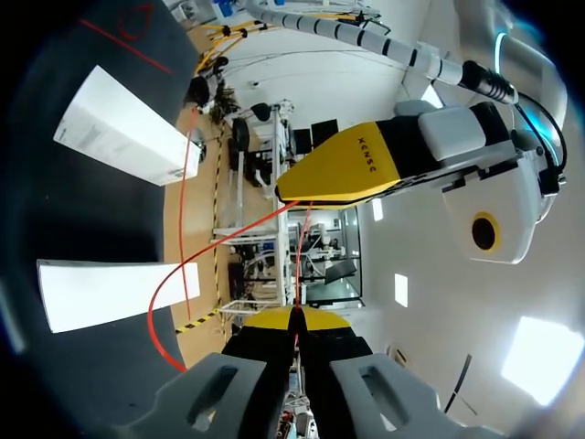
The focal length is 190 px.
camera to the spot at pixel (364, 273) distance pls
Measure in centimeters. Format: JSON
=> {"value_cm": 554.4}
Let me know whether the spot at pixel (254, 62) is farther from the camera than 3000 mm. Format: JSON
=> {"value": false}
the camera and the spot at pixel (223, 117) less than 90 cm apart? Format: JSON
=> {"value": false}
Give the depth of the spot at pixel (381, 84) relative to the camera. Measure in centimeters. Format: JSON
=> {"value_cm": 220.8}
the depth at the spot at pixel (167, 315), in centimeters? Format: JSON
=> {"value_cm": 31.0}
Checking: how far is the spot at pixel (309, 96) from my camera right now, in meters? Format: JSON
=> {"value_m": 2.588}
